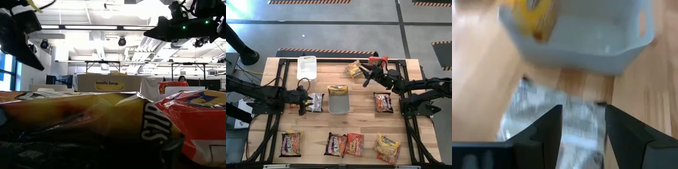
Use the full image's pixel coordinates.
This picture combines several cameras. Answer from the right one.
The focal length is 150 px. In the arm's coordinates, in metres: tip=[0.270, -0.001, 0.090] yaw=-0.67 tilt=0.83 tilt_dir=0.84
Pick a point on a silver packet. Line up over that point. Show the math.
Silver packet: at (578, 123)
Going straight down, the gripper lands at: (577, 133)
Offset right in the picture: about 0.001 m
Offset up in the picture: about 0.011 m
Picture right, in the arm's axes = (cos(yaw), sin(yaw)) = (cos(-0.67), sin(-0.67)) = (0.784, -0.621)
Picture up, in the arm's axes = (-sin(yaw), cos(yaw)) = (0.621, 0.784)
Move = offset right * picture right + offset up * picture up = 0.001 * (0.784, -0.621) + 0.011 * (0.621, 0.784) = (0.008, 0.008) m
Target = tip + move = (0.270, -0.001) + (0.008, 0.008) = (0.278, 0.007) m
Distance to move = sqrt(0.008^2 + 0.008^2) = 0.011 m
Lined up to begin with (within 0.02 m)? 0.011 < 0.02, so yes
